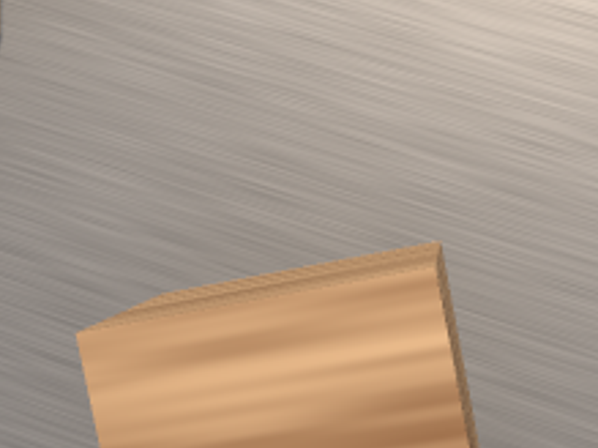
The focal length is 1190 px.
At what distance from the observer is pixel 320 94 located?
17.5 cm

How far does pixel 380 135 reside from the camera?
0.17 meters

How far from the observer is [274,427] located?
135 mm

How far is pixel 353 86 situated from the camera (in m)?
0.17
